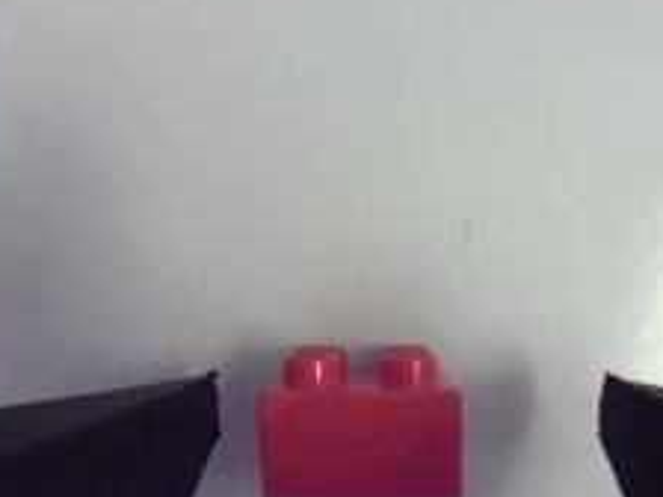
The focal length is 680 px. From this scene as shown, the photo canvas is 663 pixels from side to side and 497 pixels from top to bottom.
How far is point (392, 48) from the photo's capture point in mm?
136

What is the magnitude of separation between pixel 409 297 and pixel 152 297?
0.174ft

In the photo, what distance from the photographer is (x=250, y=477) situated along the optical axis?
13.3 centimetres

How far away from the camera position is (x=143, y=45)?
0.141 meters

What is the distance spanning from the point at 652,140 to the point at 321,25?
7.5cm

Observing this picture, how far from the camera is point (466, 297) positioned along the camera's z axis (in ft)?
0.432

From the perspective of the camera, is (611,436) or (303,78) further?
(303,78)

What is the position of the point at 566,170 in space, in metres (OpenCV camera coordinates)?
(0.048, -0.016, 0.132)

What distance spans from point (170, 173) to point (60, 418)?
74 mm

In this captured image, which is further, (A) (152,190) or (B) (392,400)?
(A) (152,190)

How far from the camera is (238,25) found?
0.139 m

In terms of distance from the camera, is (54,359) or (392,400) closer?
(392,400)

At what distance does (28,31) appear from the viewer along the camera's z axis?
0.143m

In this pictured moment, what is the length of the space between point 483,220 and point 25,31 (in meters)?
0.115

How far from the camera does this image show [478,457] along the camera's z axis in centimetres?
13.0

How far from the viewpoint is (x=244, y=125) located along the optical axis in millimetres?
137

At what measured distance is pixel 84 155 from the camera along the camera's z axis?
0.140m

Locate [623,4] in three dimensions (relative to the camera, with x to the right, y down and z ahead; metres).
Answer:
(0.064, -0.055, 0.133)

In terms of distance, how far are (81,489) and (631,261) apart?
111 mm

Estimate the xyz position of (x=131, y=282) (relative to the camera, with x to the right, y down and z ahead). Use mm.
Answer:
(-42, 7, 137)

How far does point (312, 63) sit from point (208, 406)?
0.072 m
